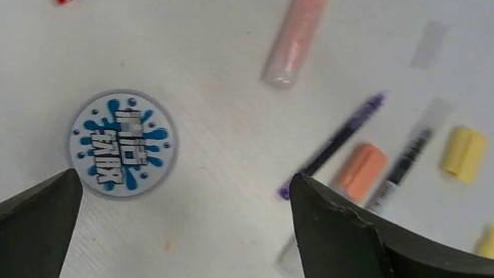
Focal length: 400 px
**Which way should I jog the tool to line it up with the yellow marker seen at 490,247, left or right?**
Right!

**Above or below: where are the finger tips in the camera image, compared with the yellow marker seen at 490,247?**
In the camera image, the finger tips are above the yellow marker seen at 490,247.

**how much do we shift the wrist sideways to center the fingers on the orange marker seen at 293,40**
Roughly 75 millimeters right for the orange marker seen at 293,40.

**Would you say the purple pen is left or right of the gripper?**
Right, that's it.

